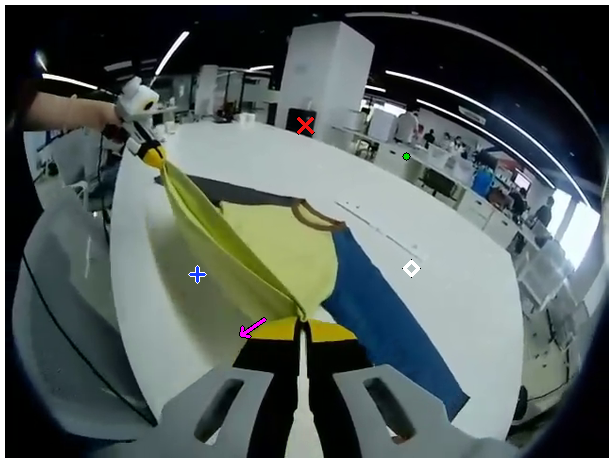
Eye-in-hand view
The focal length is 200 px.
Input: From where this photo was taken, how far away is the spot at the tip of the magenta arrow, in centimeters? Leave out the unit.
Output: 22.2
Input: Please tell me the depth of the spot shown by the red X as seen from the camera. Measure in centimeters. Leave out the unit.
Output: 259.4
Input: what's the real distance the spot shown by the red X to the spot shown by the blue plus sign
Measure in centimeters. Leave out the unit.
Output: 282.5
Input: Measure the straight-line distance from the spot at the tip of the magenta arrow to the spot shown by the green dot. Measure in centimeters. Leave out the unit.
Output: 239.9
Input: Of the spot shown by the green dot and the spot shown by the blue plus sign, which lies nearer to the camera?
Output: spot shown by the blue plus sign
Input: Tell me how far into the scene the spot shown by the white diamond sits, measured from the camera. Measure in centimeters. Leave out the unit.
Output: 38.4
